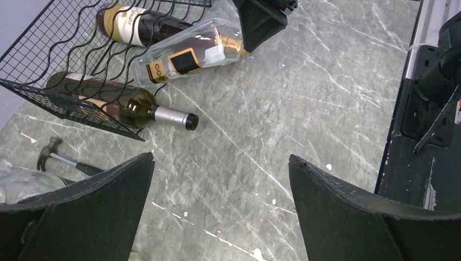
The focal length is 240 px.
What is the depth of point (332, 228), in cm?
8.6
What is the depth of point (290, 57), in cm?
47.8
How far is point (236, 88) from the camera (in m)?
0.463
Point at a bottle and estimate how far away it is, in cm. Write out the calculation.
Position in the image: (135, 110)
Edges: (115, 119), (130, 85)
Size in the image = sqrt((130 - 115)**2 + (119 - 85)**2) = 37 px
True size ~ 6.4 cm
Distance from the camera = focal length * true size / size in the image = 240 * 6.4 / 37 = 41.5 cm
